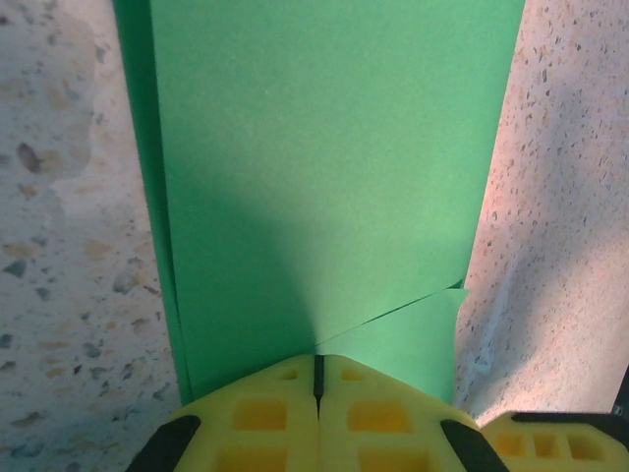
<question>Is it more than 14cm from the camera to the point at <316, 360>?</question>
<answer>Nope</answer>
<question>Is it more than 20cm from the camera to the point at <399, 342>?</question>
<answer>Nope</answer>
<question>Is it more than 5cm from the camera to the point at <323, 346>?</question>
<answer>Yep</answer>
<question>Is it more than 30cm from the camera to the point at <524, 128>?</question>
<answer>Nope</answer>
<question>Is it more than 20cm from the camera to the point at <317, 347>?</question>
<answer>Nope</answer>
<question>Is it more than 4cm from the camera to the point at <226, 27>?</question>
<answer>Yep</answer>
